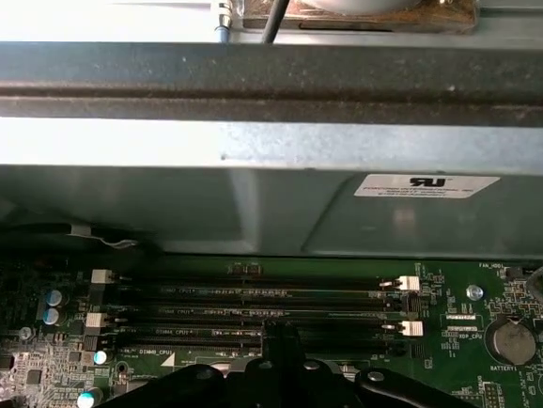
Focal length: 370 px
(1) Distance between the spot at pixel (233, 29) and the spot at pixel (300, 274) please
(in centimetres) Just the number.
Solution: 17.8
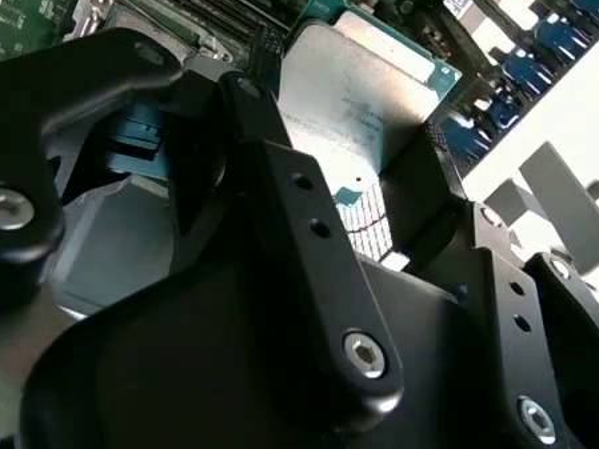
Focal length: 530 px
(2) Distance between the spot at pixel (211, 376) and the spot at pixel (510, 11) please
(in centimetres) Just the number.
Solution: 25.2
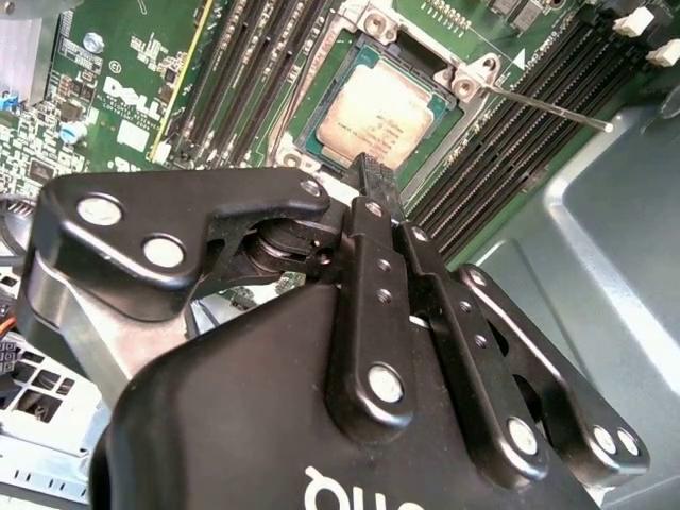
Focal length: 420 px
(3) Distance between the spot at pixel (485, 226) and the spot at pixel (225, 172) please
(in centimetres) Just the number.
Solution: 16.5
